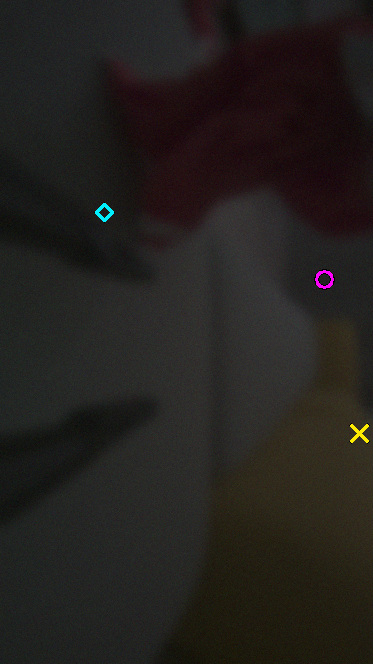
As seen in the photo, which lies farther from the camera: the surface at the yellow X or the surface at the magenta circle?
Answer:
The surface at the magenta circle.
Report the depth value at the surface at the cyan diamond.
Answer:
Approximately 0.232 metres.
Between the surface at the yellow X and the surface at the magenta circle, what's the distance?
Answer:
Approximately 2.752 metres.
